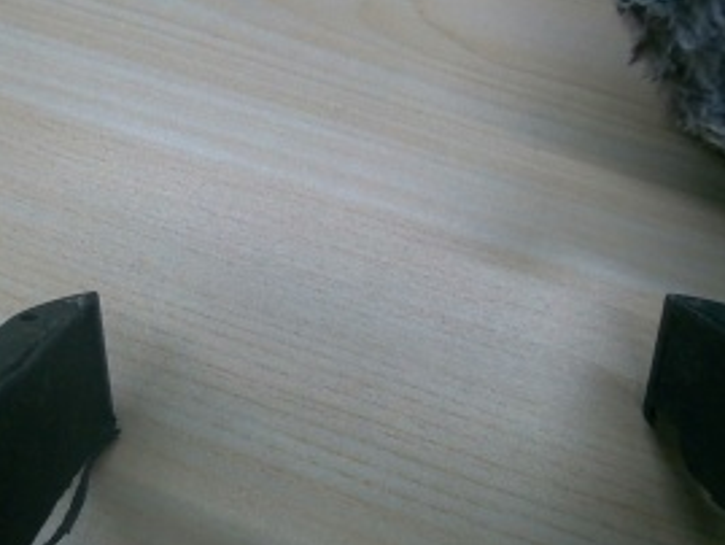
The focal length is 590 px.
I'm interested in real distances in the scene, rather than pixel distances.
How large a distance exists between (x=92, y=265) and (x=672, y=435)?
0.111m

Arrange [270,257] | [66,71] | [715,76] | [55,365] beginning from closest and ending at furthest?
[55,365]
[715,76]
[270,257]
[66,71]

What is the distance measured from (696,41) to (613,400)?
5.9 centimetres

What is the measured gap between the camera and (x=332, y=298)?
4.42 inches

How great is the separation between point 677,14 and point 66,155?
0.384 feet

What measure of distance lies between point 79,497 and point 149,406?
0.059 ft

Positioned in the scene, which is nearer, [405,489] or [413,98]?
[405,489]

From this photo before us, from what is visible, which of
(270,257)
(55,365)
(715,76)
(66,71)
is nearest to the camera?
(55,365)

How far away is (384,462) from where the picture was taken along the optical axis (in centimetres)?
9.8

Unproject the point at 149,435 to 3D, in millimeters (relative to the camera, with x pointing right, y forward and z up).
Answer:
(-37, 98, -28)

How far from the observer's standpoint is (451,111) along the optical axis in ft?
0.447

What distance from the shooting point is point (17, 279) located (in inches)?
4.33

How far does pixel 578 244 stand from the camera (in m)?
0.121

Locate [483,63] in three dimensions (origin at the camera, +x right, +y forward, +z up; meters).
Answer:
(0.029, 0.144, 0.051)

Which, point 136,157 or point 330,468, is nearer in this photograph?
point 330,468

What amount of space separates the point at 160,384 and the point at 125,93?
7.3 centimetres

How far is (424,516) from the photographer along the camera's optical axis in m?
0.095

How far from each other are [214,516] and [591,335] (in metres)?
0.074

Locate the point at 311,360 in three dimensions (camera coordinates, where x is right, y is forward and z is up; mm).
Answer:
(-9, 106, -16)

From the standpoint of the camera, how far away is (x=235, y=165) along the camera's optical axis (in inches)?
4.96

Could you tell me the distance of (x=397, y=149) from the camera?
13.0 cm

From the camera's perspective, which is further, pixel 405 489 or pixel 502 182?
pixel 502 182

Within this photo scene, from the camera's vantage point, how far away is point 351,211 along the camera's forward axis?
0.399 ft
